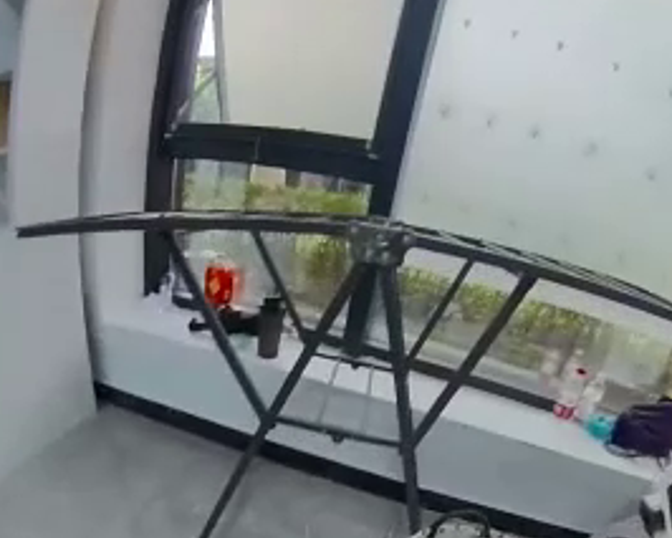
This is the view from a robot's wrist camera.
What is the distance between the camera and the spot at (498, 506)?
1027 mm

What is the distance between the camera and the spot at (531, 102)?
1188 mm

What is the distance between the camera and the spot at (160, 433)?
1287 mm

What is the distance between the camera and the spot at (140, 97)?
1368 mm

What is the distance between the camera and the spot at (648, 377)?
1165 mm

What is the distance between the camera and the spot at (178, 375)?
1293 mm

